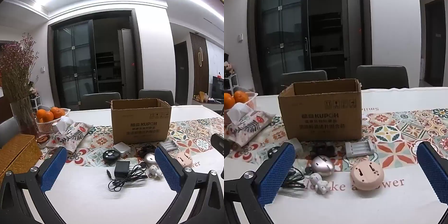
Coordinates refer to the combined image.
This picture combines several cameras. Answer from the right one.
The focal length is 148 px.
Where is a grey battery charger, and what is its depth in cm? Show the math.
Position in the image: (360, 148)
Opposite edges: (345, 151), (374, 146)
Size in pixels = sqrt((374 - 345)^2 + (151 - 146)^2) = 29 px
Actual size ≈ 7.8 cm
Depth = focal length * actual size / size in pixels = 148 * 7.8 / 29 = 39.8 cm
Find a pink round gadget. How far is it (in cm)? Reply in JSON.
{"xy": [366, 174], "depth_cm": 27.2}
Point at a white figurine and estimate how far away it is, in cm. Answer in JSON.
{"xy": [319, 184], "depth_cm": 26.5}
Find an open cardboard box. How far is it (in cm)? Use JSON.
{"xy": [320, 112], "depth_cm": 39.1}
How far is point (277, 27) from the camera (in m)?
1.51
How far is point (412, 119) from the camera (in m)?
0.53
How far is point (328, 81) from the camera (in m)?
0.51
